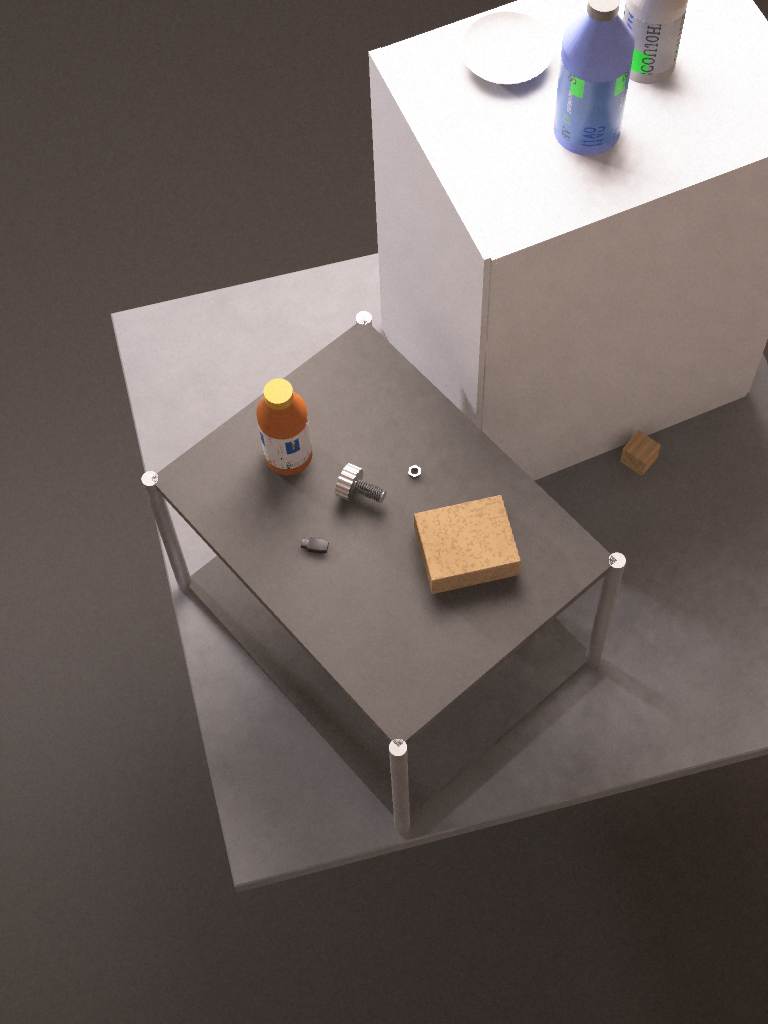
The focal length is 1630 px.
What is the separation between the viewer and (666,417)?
2121mm

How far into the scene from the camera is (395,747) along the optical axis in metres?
1.66

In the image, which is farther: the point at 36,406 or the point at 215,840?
the point at 36,406

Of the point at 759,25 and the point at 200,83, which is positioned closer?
the point at 759,25

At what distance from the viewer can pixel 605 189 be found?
1657mm

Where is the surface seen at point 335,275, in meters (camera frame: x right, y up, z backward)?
(-0.067, 0.329, -2.269)

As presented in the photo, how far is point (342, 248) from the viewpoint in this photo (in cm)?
341.5

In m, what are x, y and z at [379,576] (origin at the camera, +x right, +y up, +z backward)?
(-0.005, -0.069, -1.742)

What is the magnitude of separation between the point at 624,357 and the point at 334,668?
532mm

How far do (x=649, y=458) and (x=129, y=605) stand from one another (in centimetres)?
129.8

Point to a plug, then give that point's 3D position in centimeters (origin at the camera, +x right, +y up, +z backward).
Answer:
[315, 545], at (-7.3, -3.6, -175.1)

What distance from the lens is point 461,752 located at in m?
1.95

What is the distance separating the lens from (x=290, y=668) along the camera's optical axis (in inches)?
78.64

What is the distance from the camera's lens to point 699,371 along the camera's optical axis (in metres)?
2.04

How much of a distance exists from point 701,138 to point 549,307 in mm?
233

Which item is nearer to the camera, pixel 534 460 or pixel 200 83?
pixel 534 460

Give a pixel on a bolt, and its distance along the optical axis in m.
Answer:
(356, 484), 1.763 m

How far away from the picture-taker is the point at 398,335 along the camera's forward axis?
2146mm

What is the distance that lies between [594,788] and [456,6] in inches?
90.53
